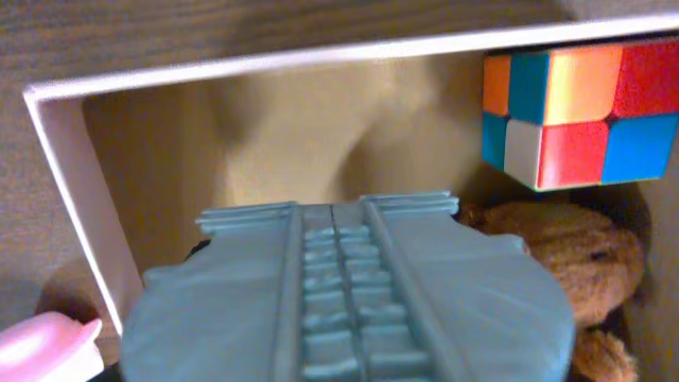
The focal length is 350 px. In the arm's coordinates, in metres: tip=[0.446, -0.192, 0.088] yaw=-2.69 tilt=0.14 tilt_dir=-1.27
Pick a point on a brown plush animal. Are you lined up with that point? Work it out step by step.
Brown plush animal: at (588, 250)
Going straight down, the gripper lands at: (334, 199)
Error right in the image ≈ 0.096 m
Error up in the image ≈ 0.001 m
Image right, in the arm's axes = (cos(yaw), sin(yaw)) = (cos(-2.69), sin(-2.69)) = (-0.900, -0.436)
Image up, in the arm's axes = (-sin(yaw), cos(yaw)) = (0.436, -0.900)
Move = error right * image right + error up * image up = 0.096 * (-0.900, -0.436) + 0.001 * (0.436, -0.900) = (-0.086, -0.043) m
Goal = tip + move = (0.446, -0.192) + (-0.086, -0.043) = (0.360, -0.235) m
Distance to move = sqrt((-0.086)^2 + (-0.043)^2) = 0.096 m
Lined up (within 0.02 m)? 0.096 >= 0.02, so no
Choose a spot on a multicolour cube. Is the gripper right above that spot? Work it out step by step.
Multicolour cube: at (580, 102)
Going straight down, the gripper lands at: (334, 199)
Error right in the image ≈ 0.084 m
Error up in the image ≈ 0.055 m
Image right, in the arm's axes = (cos(yaw), sin(yaw)) = (cos(-2.69), sin(-2.69)) = (-0.900, -0.436)
Image up, in the arm's axes = (-sin(yaw), cos(yaw)) = (0.436, -0.900)
Move = error right * image right + error up * image up = 0.084 * (-0.900, -0.436) + 0.055 * (0.436, -0.900) = (-0.052, -0.086) m
Goal = tip + move = (0.446, -0.192) + (-0.052, -0.086) = (0.394, -0.278) m
Distance to move = sqrt((-0.052)^2 + (-0.086)^2) = 0.100 m
Lined up (within 0.02 m)? 0.100 >= 0.02, so no
